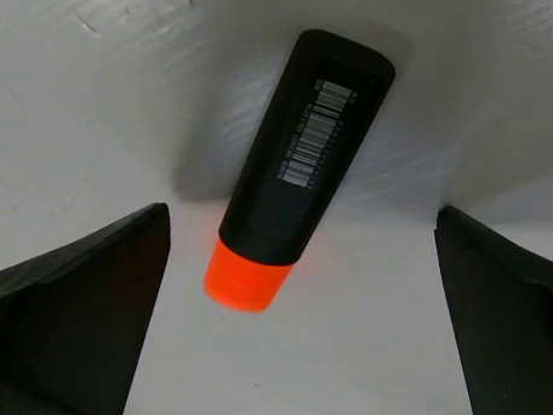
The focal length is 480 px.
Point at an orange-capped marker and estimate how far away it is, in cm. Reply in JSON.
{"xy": [335, 83], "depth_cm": 10.7}
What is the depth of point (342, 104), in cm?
11.0
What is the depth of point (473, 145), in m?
0.127
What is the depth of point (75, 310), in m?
0.093
